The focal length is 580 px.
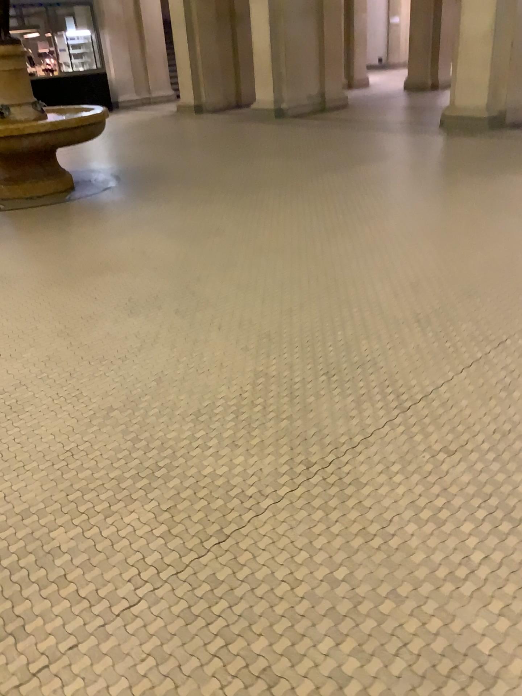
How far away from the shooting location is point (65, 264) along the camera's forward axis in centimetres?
426

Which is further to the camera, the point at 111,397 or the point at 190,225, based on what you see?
the point at 190,225

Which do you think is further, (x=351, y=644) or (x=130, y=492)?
(x=130, y=492)

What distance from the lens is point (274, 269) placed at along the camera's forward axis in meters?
3.82

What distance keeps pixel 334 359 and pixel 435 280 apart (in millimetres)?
1150

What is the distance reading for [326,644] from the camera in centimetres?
144

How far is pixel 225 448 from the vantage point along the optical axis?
7.11 feet

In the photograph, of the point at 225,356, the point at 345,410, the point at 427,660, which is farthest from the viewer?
the point at 225,356

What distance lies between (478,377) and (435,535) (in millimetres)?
946

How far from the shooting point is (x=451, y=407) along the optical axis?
2285mm

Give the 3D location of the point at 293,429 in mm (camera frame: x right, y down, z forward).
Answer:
(131, 345, 2236)

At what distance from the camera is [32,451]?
2230mm

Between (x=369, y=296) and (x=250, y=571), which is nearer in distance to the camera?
(x=250, y=571)

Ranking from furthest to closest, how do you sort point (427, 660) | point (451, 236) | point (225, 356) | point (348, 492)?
point (451, 236)
point (225, 356)
point (348, 492)
point (427, 660)

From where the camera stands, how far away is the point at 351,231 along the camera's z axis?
443cm

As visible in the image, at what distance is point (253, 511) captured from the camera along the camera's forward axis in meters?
1.87

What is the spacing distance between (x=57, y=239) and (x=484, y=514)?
4.10 m

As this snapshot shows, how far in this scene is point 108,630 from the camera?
1517mm

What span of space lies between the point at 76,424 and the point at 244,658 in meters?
1.27

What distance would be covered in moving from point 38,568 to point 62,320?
1.86 meters

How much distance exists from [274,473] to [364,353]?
0.92 metres

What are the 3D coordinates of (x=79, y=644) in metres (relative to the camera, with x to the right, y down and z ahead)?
(-0.47, 0.78, 1.49)

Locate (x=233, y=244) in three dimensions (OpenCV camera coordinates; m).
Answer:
(-0.20, -0.72, 4.34)
